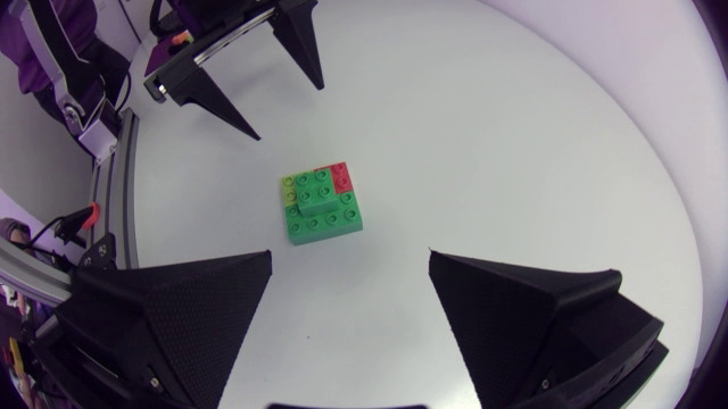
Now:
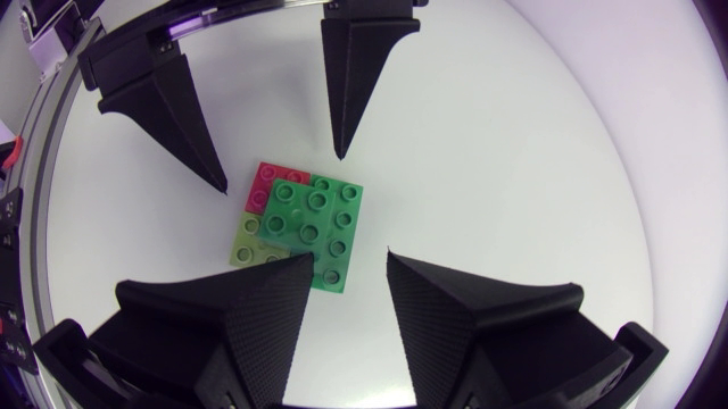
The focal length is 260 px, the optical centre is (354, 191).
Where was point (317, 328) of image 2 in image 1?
[359, 251]
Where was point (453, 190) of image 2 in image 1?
[428, 145]
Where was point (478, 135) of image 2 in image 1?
[440, 106]
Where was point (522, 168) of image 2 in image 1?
[483, 116]
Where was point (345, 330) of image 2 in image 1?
[378, 247]
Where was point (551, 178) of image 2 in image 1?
[513, 116]
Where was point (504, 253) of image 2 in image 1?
[483, 175]
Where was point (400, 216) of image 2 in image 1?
[395, 170]
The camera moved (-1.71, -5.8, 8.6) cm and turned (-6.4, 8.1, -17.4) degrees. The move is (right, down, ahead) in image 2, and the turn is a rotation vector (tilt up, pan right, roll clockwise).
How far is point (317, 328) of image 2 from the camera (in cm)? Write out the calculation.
Match in image 1: (359, 251)
Lens distortion: too large to triangulate
Depth ≈ 13.4 cm
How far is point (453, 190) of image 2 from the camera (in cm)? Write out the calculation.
Match in image 1: (428, 145)
Lens distortion: small
With the camera's turn undone = (428, 145) rotated by (6.4, -8.1, 17.4) degrees = (406, 136)
Disparity in y = 136 - 190 = -54 px
Pixels from centre = 136 - 191 = -55 px
Depth = (focal length · move down - pixels from centre · move ahead) / disparity = (260 · (-5.8) - (-55) · 8.6) / (-54) = (-1508 - (-473)) / (-54) = -1035 / (-54) = 19.2 cm
